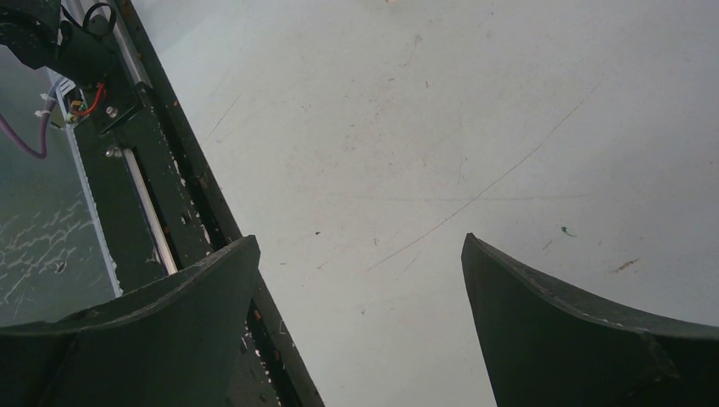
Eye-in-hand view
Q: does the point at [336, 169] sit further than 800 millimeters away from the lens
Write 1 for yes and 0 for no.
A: 0
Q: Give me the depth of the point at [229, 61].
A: 448 millimeters
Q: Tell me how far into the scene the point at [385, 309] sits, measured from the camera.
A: 320 millimeters
